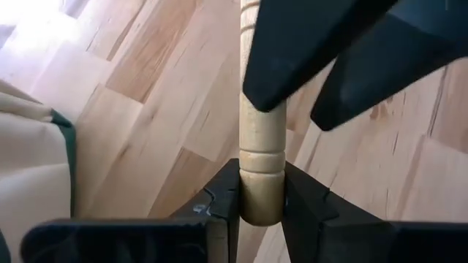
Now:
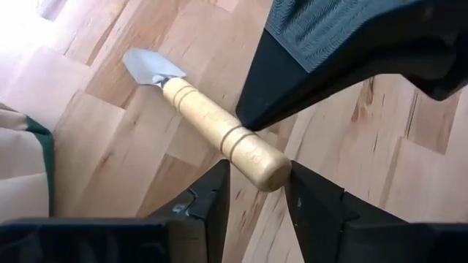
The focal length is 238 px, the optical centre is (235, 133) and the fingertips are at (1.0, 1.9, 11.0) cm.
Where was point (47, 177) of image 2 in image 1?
[69, 168]
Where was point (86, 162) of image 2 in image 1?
[106, 154]
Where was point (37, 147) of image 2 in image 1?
[60, 138]
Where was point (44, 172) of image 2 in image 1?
[66, 162]
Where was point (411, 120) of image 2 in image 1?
[435, 118]
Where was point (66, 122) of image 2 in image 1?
[87, 115]
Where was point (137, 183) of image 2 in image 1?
[153, 175]
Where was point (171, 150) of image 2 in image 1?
[187, 143]
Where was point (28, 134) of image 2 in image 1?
[52, 125]
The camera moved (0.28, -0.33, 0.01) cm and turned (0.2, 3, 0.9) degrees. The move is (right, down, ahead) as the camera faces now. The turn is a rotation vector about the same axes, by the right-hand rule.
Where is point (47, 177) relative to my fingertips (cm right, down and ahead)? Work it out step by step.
In image 1: (69, 168)
Lens distortion: small
With the camera's turn undone = (69, 168) rotated by (-0.2, -3, -0.9) degrees = (50, 173)
Parallax in y = 173 - 177 = -4 px, too small to triangulate
Estimated depth ≈ 16.4 cm
Right of the camera ≈ -13.2 cm
Down from the camera ≈ 3.1 cm
Offset = (right, down, depth) - fingertips = (-13.2, 3.1, 16.4) - (1.0, 1.9, 11.0) = (-14.2, 1.2, 5.4) cm
Is that point where the fingertips would close? no
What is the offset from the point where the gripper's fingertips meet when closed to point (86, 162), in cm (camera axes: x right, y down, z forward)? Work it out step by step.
In image 1: (106, 154)
Lens distortion: small
With the camera's turn undone = (106, 154) rotated by (-0.2, -3, -0.9) degrees = (90, 158)
Parallax in x = 90 - 86 = 4 px, too small to triangulate
Estimated depth ≈ 18.1 cm
Right of the camera ≈ -11.5 cm
Down from the camera ≈ 2.2 cm
Offset = (right, down, depth) - fingertips = (-11.5, 2.2, 18.1) - (1.0, 1.9, 11.0) = (-12.5, 0.3, 7.1) cm
Is that point where the fingertips would close? no
